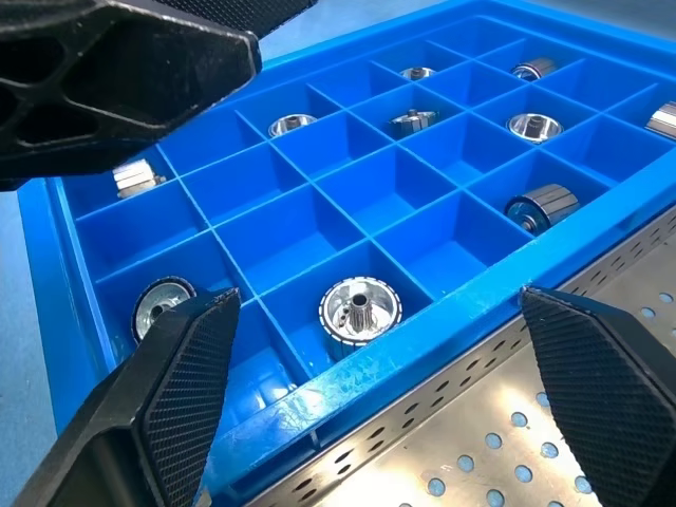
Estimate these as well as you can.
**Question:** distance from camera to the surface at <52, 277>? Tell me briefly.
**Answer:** Around 16.8 centimeters.

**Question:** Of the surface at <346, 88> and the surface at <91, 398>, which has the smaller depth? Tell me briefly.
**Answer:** The surface at <91, 398>.

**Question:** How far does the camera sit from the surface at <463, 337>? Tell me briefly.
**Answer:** It's about 14.5 centimeters away.

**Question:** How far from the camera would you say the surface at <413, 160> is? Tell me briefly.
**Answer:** 23.8 centimeters from the camera.

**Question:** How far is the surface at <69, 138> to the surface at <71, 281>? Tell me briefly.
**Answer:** Straight line: 12.9 centimeters.

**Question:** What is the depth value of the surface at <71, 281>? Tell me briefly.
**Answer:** Its depth is about 16.9 centimeters.

